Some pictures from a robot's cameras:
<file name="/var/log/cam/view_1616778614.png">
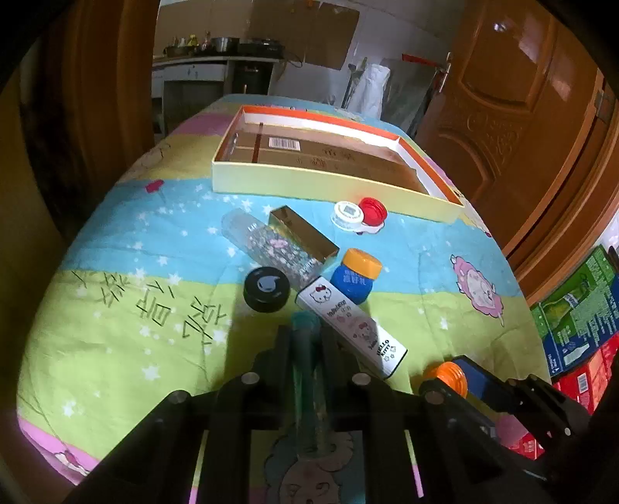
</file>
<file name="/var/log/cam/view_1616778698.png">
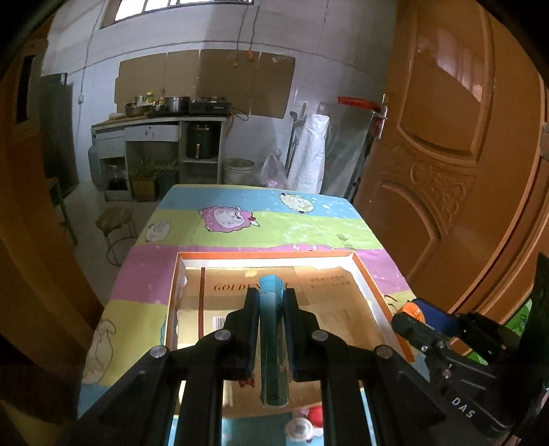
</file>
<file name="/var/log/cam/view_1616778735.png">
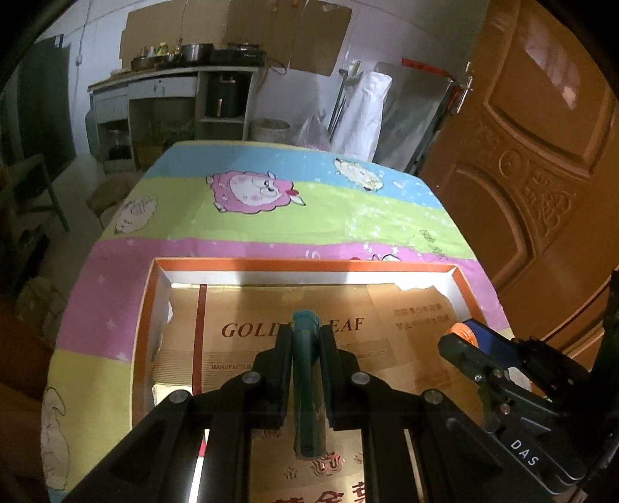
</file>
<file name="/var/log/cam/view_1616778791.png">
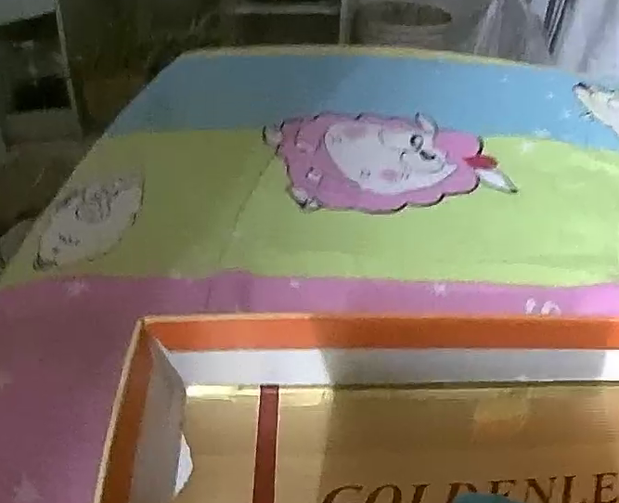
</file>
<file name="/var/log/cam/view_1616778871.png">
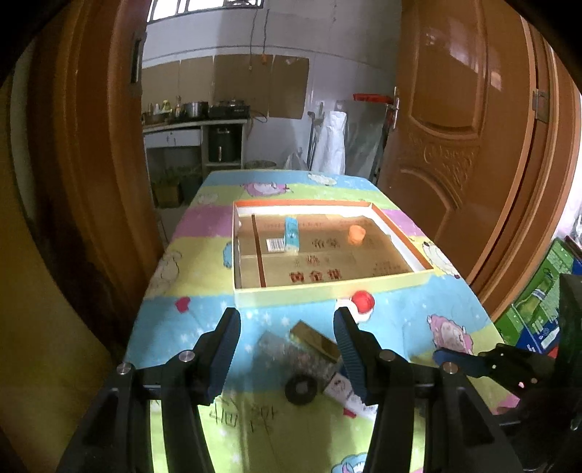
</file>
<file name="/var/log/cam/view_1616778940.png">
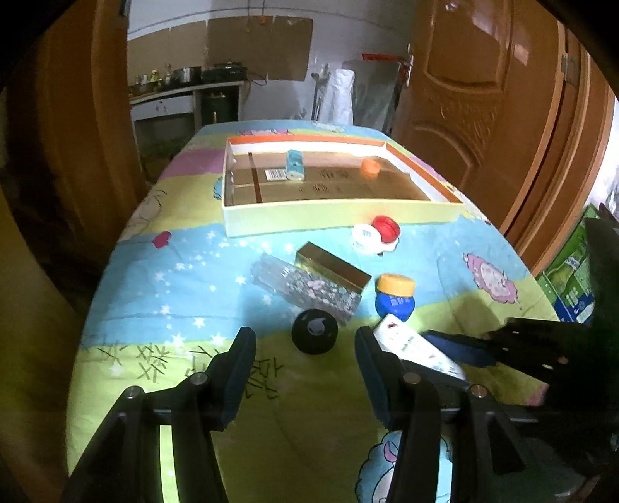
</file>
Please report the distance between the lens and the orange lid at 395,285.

The range from the camera to the orange lid at 395,285 is 0.17 m.

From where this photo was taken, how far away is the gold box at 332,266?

The camera's distance to the gold box at 332,266 comes out to 0.18 m.

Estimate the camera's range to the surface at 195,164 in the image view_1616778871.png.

The camera's distance to the surface at 195,164 in the image view_1616778871.png comes out to 1.70 m.

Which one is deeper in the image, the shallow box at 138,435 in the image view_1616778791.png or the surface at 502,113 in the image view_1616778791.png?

Of the pair the surface at 502,113 in the image view_1616778791.png and the shallow box at 138,435 in the image view_1616778791.png, the one farther out is the surface at 502,113 in the image view_1616778791.png.

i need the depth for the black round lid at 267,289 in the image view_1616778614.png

The black round lid at 267,289 in the image view_1616778614.png is at a depth of 0.15 m.

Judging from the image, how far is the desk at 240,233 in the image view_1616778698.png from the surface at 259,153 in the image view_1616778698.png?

Going straight from the desk at 240,233 in the image view_1616778698.png to the surface at 259,153 in the image view_1616778698.png covers 1.77 m.

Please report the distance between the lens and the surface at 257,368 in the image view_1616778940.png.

Measured from the camera, the surface at 257,368 in the image view_1616778940.png is 0.13 m away.

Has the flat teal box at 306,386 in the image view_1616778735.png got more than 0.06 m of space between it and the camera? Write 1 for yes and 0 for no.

1

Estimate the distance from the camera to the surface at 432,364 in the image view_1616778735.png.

The camera depth at the surface at 432,364 in the image view_1616778735.png is 0.18 m.

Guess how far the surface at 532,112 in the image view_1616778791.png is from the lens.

From the lens, the surface at 532,112 in the image view_1616778791.png is about 0.35 m away.

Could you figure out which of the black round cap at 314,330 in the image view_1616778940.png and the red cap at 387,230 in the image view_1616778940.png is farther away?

Of the two, the black round cap at 314,330 in the image view_1616778940.png and the red cap at 387,230 in the image view_1616778940.png, the farther is the red cap.

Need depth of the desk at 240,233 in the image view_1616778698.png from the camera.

The desk at 240,233 in the image view_1616778698.png appears at a camera distance of 0.41 m.

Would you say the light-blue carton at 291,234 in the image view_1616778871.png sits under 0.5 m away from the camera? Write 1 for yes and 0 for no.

1

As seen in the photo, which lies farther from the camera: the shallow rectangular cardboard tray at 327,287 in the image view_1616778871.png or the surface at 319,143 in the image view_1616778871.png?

Between the shallow rectangular cardboard tray at 327,287 in the image view_1616778871.png and the surface at 319,143 in the image view_1616778871.png, the greater distance from the camera belongs to the surface at 319,143 in the image view_1616778871.png.

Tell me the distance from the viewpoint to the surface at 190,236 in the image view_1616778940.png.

Along the camera's viewing axis, the surface at 190,236 in the image view_1616778940.png is 0.21 m out.

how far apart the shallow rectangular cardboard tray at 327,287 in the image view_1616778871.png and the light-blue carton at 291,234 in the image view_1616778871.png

Straight-line distance, the shallow rectangular cardboard tray at 327,287 in the image view_1616778871.png to the light-blue carton at 291,234 in the image view_1616778871.png: 0.12 m.

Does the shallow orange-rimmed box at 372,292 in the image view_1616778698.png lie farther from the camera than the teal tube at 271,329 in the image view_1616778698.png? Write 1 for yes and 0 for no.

1

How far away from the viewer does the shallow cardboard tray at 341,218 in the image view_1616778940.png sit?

The photo places the shallow cardboard tray at 341,218 in the image view_1616778940.png at a depth of 0.23 m.

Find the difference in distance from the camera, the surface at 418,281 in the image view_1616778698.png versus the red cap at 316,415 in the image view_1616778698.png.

The surface at 418,281 in the image view_1616778698.png is more remote from the camera than the red cap at 316,415 in the image view_1616778698.png by 0.44 m.

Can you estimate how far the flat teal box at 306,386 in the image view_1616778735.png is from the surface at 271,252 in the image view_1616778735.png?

The estimated distance from the flat teal box at 306,386 in the image view_1616778735.png to the surface at 271,252 in the image view_1616778735.png is 0.15 m.

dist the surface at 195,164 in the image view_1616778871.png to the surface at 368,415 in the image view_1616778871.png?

The vector from the surface at 195,164 in the image view_1616778871.png to the surface at 368,415 in the image view_1616778871.png has a length of 2.00 m.

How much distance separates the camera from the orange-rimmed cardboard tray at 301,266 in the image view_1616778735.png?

The distance from the camera to the orange-rimmed cardboard tray at 301,266 in the image view_1616778735.png is 0.19 m.

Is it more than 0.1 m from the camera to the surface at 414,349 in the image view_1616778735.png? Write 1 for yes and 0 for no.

1

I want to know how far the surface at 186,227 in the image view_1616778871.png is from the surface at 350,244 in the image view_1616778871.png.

The surface at 186,227 in the image view_1616778871.png and the surface at 350,244 in the image view_1616778871.png sit about 0.30 m from each other.

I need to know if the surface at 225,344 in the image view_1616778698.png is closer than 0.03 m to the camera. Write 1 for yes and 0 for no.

0

